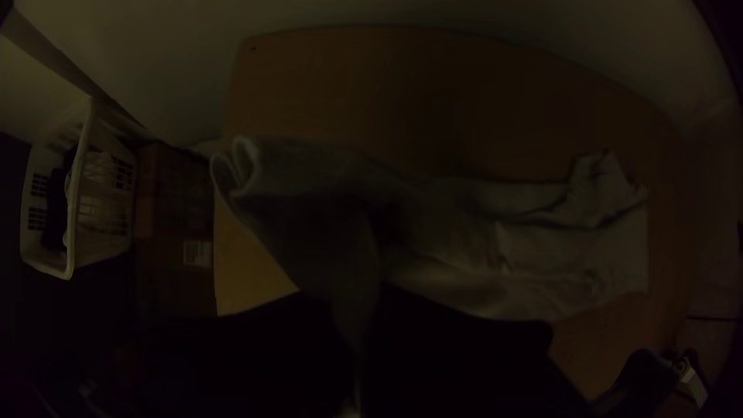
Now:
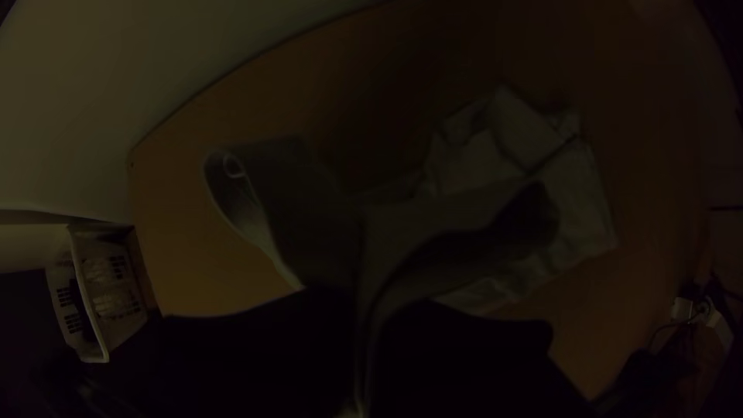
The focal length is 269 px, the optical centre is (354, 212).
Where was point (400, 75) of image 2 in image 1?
[558, 109]
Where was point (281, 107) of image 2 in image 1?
[471, 81]
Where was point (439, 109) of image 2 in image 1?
[578, 147]
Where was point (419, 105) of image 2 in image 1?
[568, 137]
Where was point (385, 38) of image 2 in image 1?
[549, 77]
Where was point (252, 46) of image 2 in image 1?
[450, 17]
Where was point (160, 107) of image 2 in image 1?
[327, 11]
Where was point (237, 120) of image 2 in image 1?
[424, 68]
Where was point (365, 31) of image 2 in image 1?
[536, 63]
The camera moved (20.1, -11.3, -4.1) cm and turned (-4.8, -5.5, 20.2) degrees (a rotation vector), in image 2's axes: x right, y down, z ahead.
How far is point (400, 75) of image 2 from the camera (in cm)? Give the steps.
Match in image 1: (558, 109)
Lens distortion: too large to triangulate
Depth by eye ≈ 29.0 cm
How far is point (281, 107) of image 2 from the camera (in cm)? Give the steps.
Match in image 1: (471, 81)
Lens distortion: too large to triangulate
Depth by eye ≈ 31.2 cm
